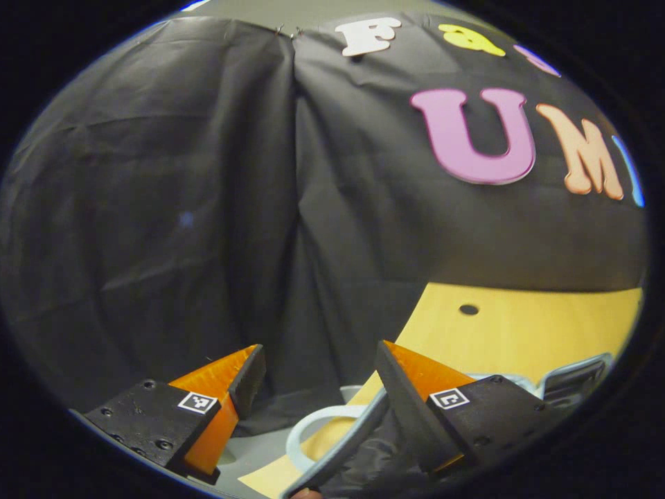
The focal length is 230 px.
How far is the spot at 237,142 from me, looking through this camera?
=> 0.507 meters
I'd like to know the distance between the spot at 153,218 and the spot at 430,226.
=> 0.700 meters
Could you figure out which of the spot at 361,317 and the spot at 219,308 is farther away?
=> the spot at 361,317
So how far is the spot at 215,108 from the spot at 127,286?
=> 0.585 meters
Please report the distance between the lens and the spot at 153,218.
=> 0.386 meters
